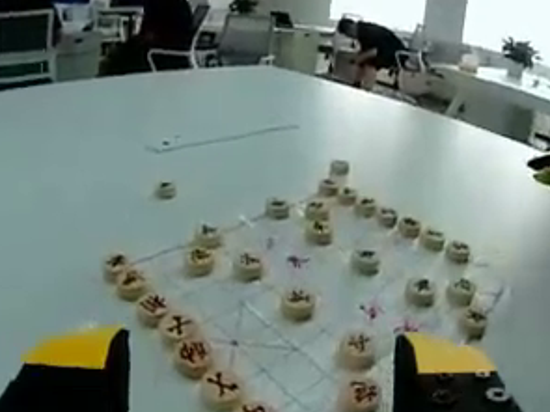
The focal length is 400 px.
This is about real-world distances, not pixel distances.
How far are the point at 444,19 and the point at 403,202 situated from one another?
4.543m

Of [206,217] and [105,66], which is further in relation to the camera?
[105,66]

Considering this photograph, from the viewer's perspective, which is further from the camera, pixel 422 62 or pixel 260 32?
pixel 422 62

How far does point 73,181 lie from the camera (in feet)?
1.464

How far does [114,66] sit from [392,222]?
245.8cm

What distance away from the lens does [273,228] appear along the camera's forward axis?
40.6 cm

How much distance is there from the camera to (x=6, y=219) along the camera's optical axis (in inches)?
13.82

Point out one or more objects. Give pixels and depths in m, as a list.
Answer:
- chessboard [278, 329]: 0.283 m

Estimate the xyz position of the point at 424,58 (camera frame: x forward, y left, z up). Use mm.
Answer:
(4024, -1724, 1621)

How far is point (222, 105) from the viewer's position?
81.2 cm

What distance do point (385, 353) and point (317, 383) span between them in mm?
58

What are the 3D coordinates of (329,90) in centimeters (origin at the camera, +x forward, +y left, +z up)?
(103.4, -15.0, 31.2)

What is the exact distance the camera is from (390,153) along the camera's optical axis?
641 mm

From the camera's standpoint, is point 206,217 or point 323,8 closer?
point 206,217

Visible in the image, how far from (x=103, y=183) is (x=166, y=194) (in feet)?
0.294

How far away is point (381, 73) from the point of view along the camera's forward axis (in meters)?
4.193

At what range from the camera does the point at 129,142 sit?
58.0 cm

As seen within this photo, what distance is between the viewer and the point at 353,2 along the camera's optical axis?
187.64 inches
